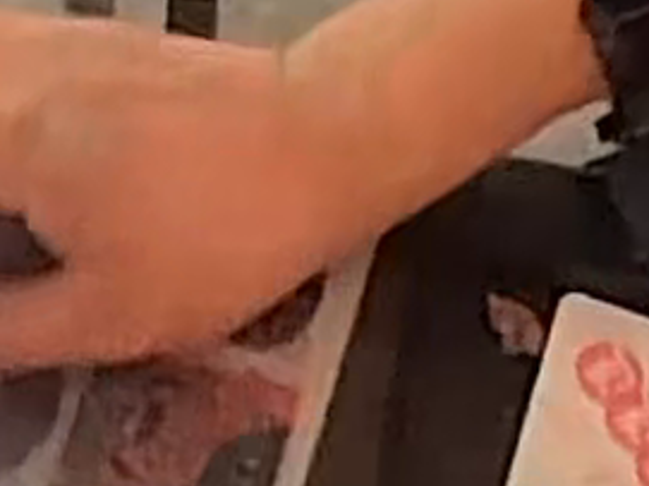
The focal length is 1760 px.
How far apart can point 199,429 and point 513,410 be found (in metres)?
0.09

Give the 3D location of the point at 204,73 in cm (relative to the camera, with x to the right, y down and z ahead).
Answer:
(-3.0, -4.3, 44.3)

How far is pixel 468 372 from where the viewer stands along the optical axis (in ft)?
1.57

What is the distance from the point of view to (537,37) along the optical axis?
433 mm

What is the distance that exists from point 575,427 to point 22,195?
0.16m

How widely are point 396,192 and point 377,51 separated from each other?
0.04 metres

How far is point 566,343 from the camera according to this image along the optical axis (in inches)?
19.19

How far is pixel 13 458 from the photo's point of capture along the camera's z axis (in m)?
0.45

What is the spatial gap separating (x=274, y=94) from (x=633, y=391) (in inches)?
5.07

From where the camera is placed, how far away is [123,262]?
1.430 feet

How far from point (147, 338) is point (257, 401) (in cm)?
3.4

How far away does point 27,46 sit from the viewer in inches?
17.31

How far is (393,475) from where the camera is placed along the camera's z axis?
45.9 centimetres

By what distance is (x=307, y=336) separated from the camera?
0.47 meters

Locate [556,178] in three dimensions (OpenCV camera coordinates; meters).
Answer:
(0.064, -0.018, 0.491)

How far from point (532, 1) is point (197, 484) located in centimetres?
14.7

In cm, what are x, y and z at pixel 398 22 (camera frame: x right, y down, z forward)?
(1.9, -5.6, 44.6)

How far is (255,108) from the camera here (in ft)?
1.44
